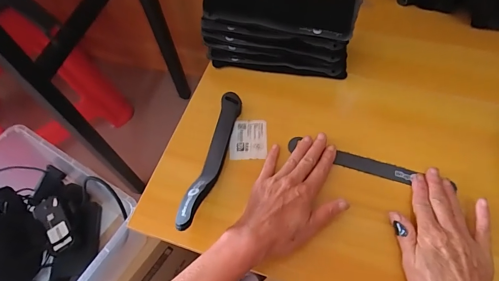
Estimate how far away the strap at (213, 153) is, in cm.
39.5
